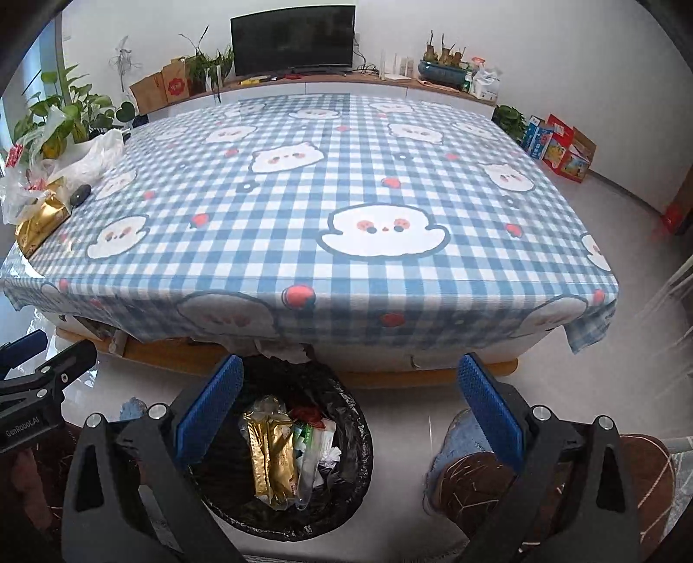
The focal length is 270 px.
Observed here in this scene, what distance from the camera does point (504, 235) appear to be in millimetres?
262

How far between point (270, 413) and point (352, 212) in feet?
1.229

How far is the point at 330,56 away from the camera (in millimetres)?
1151

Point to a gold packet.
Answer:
[39, 223]

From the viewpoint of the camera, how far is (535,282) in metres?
0.225

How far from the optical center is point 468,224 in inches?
10.56

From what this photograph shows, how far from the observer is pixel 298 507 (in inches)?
12.17

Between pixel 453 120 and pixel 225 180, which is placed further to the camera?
pixel 453 120

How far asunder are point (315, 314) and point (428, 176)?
0.772 ft

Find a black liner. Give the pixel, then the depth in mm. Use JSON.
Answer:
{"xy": [351, 497], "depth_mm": 262}

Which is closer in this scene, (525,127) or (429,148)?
(429,148)

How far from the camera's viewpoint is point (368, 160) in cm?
33.5

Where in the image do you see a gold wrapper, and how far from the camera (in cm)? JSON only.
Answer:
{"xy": [271, 459], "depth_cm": 36.8}

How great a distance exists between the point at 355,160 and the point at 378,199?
9.2cm

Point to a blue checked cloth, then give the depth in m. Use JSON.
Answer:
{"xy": [346, 182], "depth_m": 0.299}

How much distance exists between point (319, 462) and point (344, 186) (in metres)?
0.487

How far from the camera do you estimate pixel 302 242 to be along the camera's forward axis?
0.239 m

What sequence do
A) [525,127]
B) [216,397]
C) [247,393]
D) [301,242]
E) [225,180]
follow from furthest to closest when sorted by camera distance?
[525,127] > [247,393] > [225,180] > [301,242] > [216,397]

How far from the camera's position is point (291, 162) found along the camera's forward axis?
0.327 metres

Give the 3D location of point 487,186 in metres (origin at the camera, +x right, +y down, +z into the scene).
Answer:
(0.188, -0.134, 0.324)

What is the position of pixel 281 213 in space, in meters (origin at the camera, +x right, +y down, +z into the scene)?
(-0.074, -0.070, 0.262)
